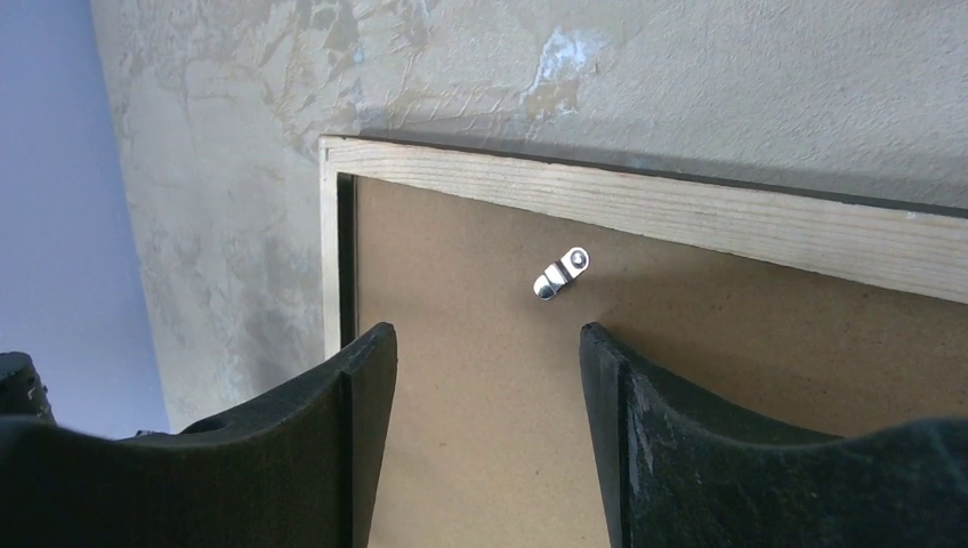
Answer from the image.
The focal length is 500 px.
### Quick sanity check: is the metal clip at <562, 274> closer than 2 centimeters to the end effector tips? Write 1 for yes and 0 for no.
0

